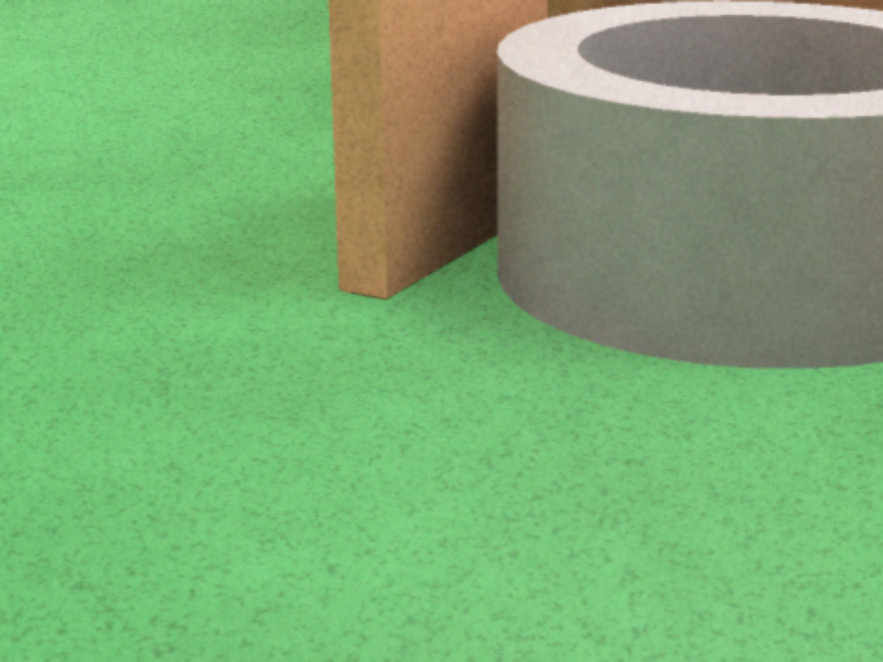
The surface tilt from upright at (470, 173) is 0°.
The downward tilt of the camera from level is 21°.
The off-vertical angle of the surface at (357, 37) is 0°.
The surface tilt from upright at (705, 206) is 0°.
